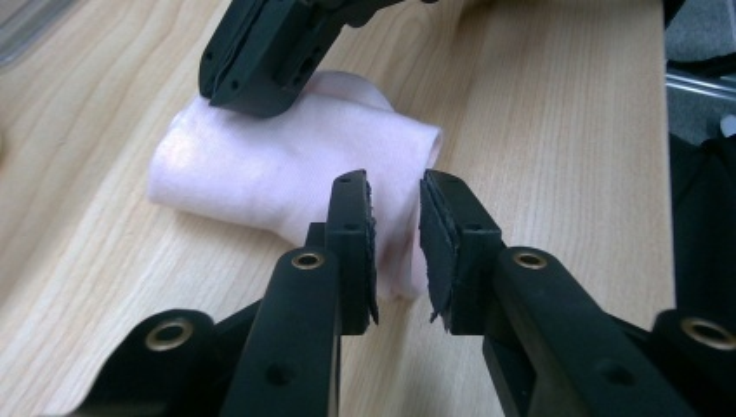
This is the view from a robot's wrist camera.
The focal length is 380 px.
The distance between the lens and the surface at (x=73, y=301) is one hundred twenty-three millimetres.
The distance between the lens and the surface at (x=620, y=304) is one hundred twenty-three millimetres.
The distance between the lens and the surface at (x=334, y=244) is sixty-six millimetres.
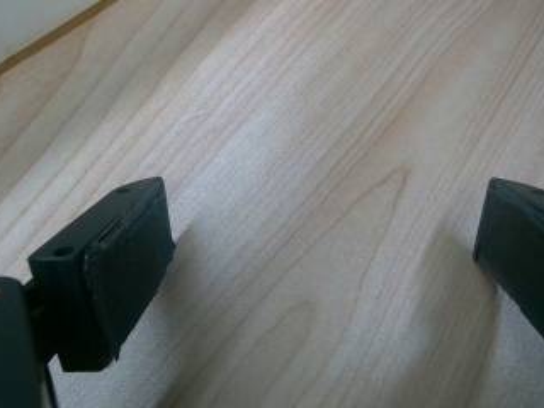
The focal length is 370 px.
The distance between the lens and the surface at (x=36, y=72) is one hundred thirty millimetres.
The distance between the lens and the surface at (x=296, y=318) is ninety-two millimetres.
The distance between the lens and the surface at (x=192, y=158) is one hundred thirteen millimetres.
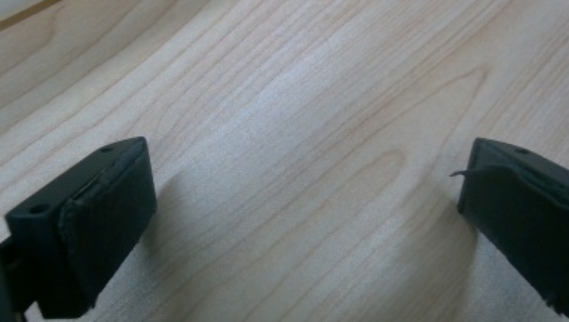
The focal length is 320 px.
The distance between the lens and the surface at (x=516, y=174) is seventy-one millimetres.
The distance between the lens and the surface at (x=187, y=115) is one hundred seven millimetres.
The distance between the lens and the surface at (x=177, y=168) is one hundred millimetres.
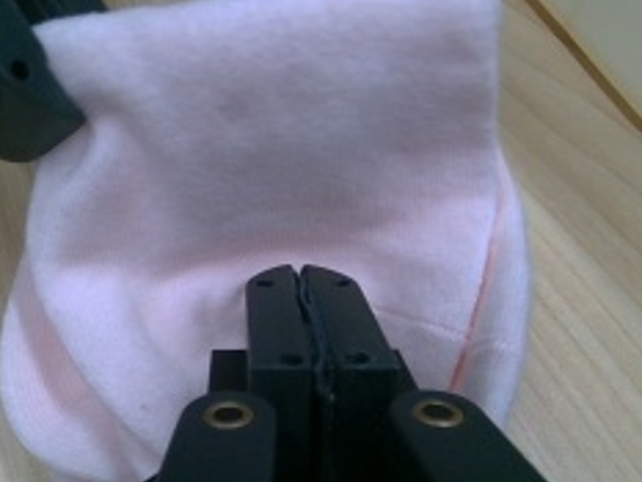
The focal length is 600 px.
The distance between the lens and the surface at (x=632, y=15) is one hundred sixty-one millimetres.
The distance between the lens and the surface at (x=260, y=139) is eighty-nine millimetres.
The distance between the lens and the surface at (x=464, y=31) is eighty-six millimetres.
